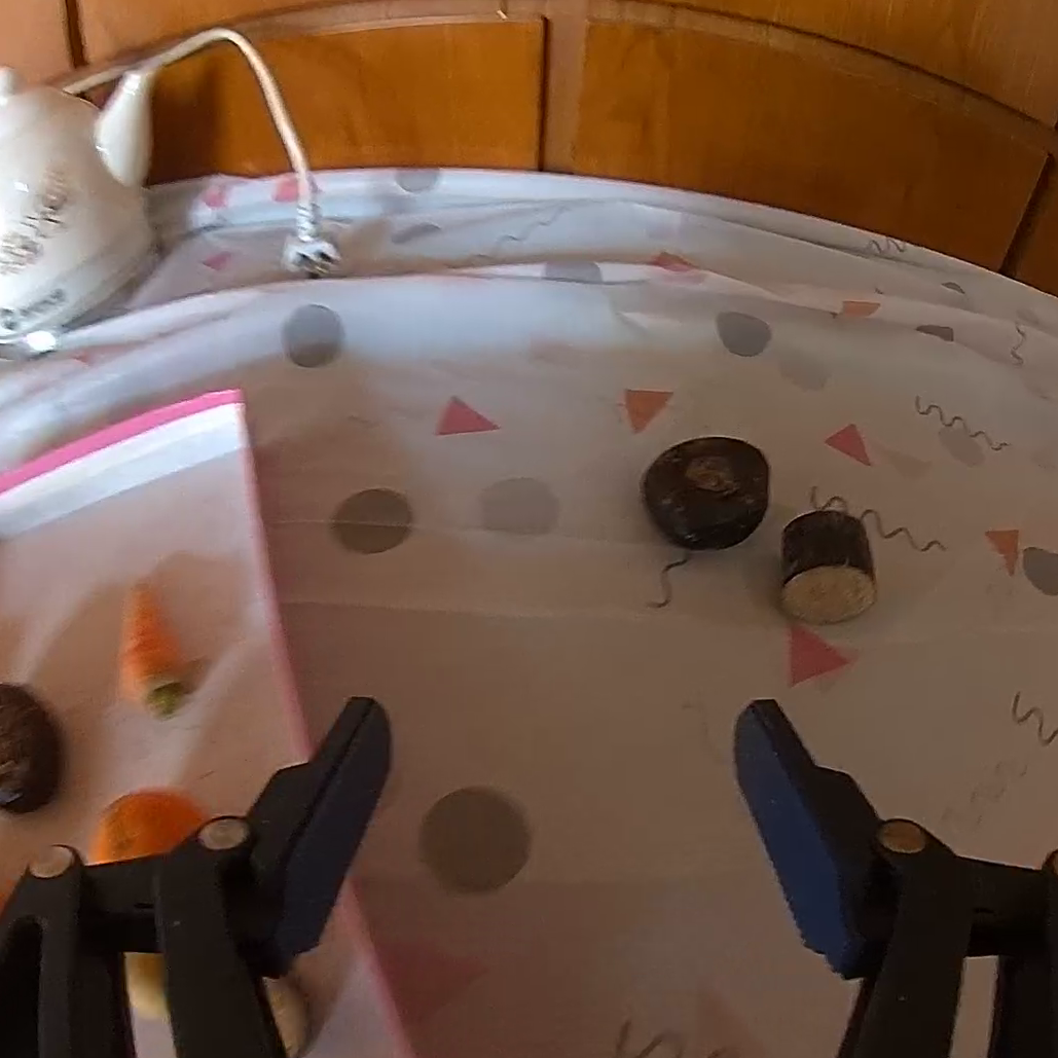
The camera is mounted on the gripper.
Prompt: Is the dark fruit at (705, 488) slimmer than 10 centimetres?
Response: Yep.

Prompt: right or left: where does the carrot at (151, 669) have to go to get to the dark fruit at (705, 488)?
Response: right

Prompt: Should the carrot go down or up in the frame in order to reach the dark fruit at (705, 488)?
Response: up

